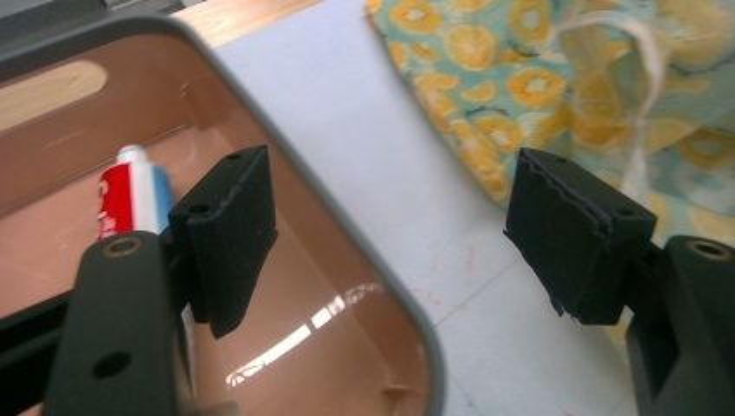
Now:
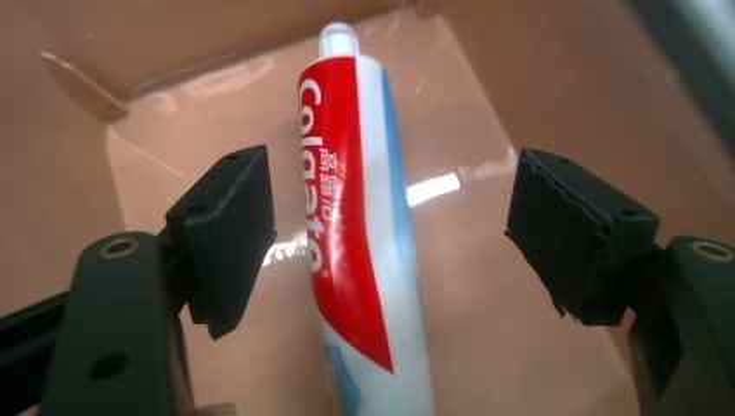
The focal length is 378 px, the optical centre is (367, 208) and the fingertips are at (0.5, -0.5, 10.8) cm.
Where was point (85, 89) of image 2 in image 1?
out of view
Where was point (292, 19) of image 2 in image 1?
[106, 152]
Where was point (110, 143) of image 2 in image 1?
out of view
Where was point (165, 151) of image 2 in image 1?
[17, 255]
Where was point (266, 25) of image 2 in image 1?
[90, 156]
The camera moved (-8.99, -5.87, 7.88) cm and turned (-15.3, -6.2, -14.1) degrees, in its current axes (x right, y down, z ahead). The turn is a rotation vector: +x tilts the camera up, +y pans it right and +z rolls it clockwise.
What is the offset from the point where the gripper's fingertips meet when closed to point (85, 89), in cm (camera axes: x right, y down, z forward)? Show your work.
Match in image 1: out of view, so can't triangulate
Depth by eye ≈ 17.1 cm
Right of the camera ≈ -12.9 cm
Down from the camera ≈ -5.5 cm
Offset = (right, down, depth) − fingertips = (-12.9, -5.5, 17.1) − (0.5, -0.5, 10.8) = (-13.4, -5.0, 6.3) cm
Between the fingers? no
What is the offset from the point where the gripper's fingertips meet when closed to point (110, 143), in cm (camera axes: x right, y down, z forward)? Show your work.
Match in image 1: out of view, so can't triangulate
Depth by eye ≈ 17.7 cm
Right of the camera ≈ -12.2 cm
Down from the camera ≈ -3.1 cm
Offset = (right, down, depth) − fingertips = (-12.2, -3.1, 17.7) − (0.5, -0.5, 10.8) = (-12.7, -2.6, 6.9) cm
Between the fingers? no
